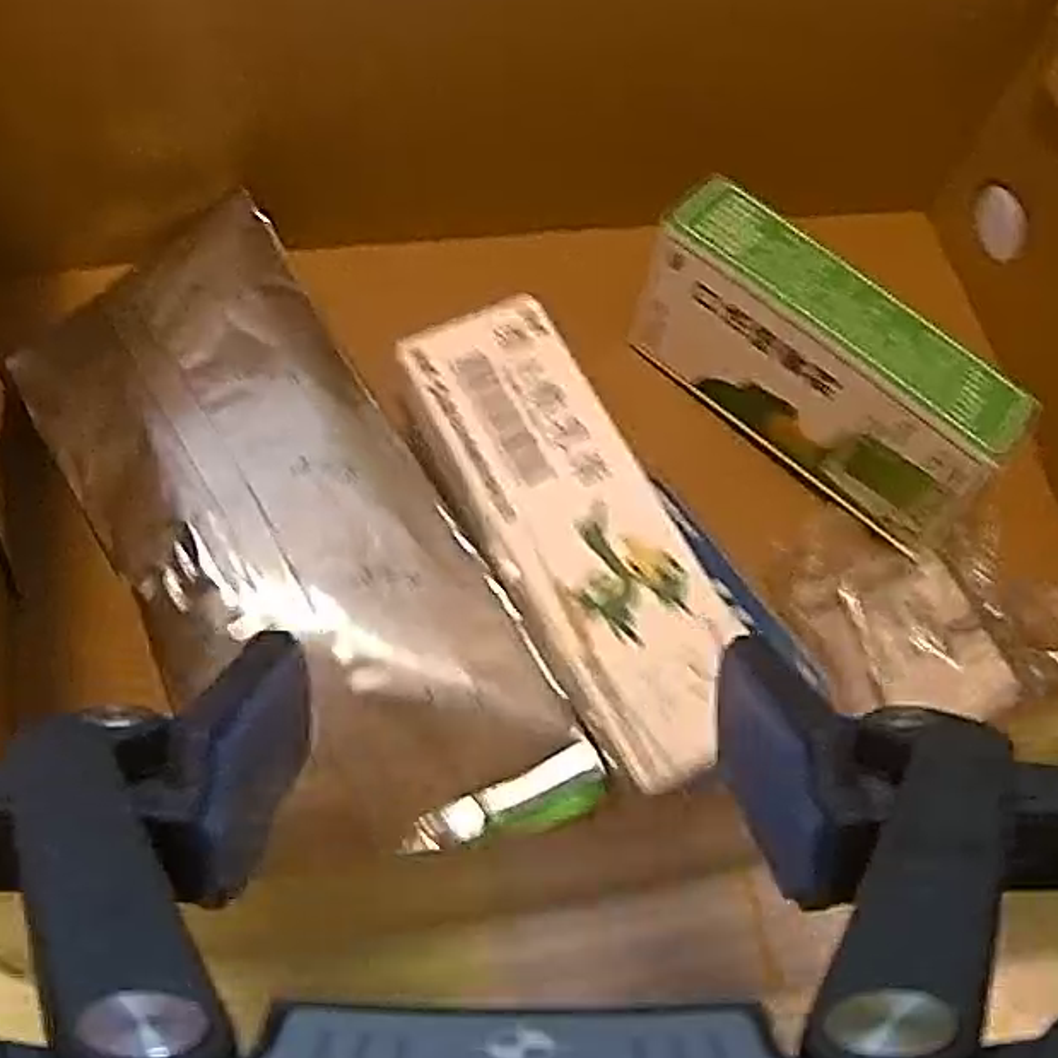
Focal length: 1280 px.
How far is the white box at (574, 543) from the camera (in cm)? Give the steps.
Physical span ≈ 4.2 cm
Edge pixels: (504, 586), (656, 494)
Apparent span = sqrt((656 - 504)^2 + (586 - 494)^2) = 178 px
Depth = focal length * physical span / apparent span = 1280 * 4.2 / 178 = 30.2 cm
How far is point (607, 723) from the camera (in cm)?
27.2
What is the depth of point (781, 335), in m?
0.352
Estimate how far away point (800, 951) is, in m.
0.302
